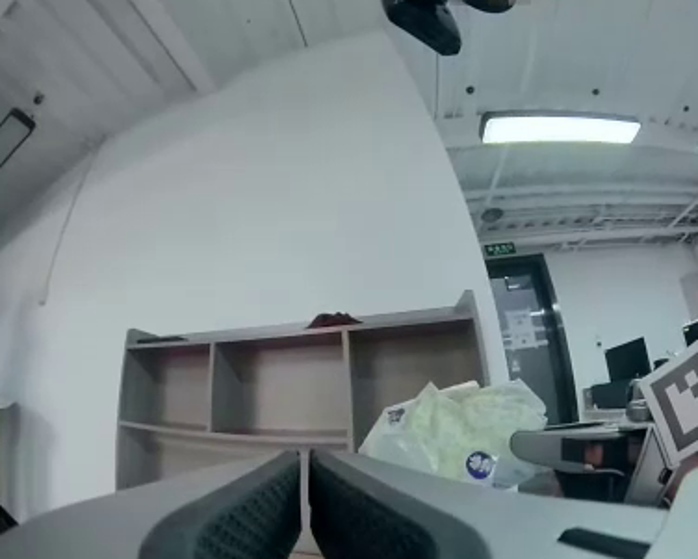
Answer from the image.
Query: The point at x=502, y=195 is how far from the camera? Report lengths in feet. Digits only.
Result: 9.4
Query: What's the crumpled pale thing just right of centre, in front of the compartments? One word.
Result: Bag
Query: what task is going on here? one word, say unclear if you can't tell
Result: Unclear
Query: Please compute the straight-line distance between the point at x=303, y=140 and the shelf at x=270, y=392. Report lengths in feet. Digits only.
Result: 3.1
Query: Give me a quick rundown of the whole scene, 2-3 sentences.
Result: The view looks up past closed dark gripper fingers at a mostly empty grey shelf unit against a tall white wall. A crumpled pale plastic bag sits in front of its right side, with a dark-framed door, a monitor and part of a black-and-white marker board further right. A lit ceiling light is at the upper right.
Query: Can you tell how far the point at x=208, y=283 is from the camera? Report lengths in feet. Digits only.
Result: 2.9
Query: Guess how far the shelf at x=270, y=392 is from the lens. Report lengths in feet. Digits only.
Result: 2.2
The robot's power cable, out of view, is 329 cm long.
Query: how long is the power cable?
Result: The power cable is 329 cm long.
